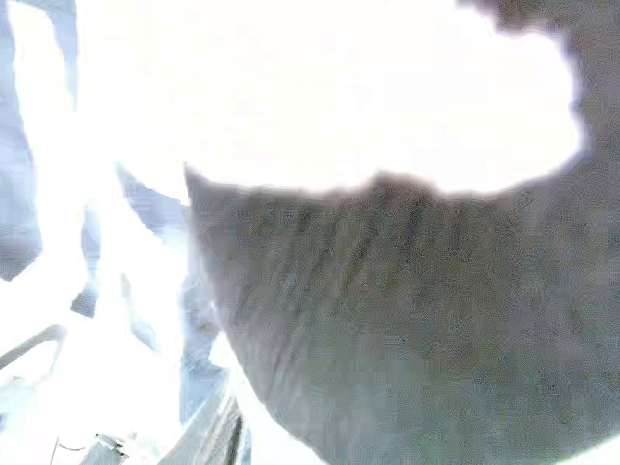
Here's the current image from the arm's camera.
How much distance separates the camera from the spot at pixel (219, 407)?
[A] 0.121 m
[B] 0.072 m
B
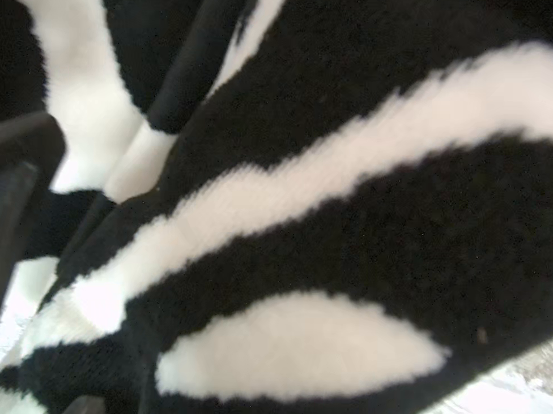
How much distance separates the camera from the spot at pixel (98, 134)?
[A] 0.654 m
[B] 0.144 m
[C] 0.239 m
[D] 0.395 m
B
